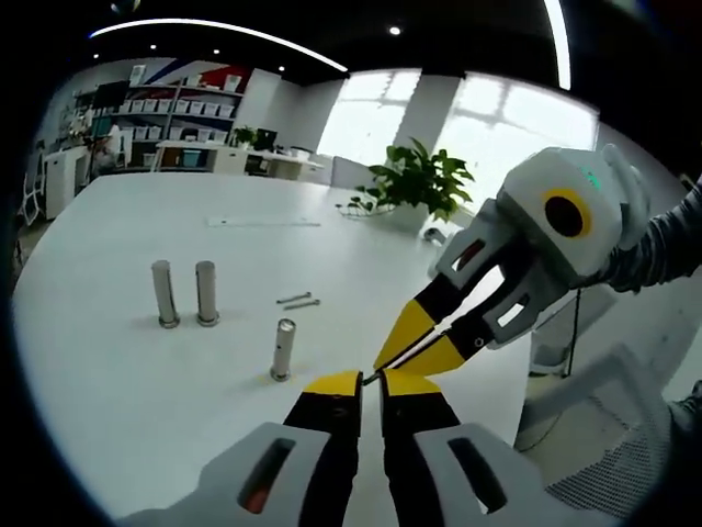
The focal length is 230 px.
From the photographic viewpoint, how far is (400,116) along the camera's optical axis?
9.305ft

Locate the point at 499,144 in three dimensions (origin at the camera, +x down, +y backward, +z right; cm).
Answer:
(-139.4, -201.0, 149.6)

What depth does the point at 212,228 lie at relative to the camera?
36.8 cm

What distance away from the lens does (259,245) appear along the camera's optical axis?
0.383m

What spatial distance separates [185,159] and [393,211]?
443.6 centimetres

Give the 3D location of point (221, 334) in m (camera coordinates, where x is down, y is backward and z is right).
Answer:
(0.064, -0.192, -0.143)

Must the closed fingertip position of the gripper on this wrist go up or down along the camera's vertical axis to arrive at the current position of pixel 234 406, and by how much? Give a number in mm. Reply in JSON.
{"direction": "down", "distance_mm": 48}

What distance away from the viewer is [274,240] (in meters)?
0.418

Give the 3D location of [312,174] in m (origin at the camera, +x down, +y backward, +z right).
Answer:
(-1.329, -2.999, -0.746)

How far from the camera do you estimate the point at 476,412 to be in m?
0.206

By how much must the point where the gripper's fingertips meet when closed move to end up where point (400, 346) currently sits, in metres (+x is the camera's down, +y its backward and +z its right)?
(-0.014, -0.012, 0.017)

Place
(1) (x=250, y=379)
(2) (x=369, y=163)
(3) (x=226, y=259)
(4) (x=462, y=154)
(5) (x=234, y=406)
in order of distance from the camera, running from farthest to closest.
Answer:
(2) (x=369, y=163) > (4) (x=462, y=154) > (3) (x=226, y=259) > (1) (x=250, y=379) > (5) (x=234, y=406)

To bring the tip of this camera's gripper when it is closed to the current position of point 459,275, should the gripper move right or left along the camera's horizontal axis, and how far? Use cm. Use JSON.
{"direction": "right", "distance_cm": 5.1}

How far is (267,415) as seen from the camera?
5.60 inches

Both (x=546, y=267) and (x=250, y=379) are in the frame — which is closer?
(x=546, y=267)

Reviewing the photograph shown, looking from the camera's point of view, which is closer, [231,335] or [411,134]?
[231,335]

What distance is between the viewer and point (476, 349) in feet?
0.386

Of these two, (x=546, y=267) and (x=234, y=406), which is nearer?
(x=546, y=267)

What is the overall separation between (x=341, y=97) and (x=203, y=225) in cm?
458.8

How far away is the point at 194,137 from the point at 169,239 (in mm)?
4717

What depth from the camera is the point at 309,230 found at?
534 mm

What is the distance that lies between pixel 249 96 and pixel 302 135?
1612mm

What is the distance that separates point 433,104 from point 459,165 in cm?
241.4

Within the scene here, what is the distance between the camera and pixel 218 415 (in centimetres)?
12.3

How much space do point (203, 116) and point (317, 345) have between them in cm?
514.2

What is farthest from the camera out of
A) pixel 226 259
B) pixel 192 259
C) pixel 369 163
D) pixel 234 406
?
pixel 369 163

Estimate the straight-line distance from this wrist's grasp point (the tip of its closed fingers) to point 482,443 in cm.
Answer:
7.5
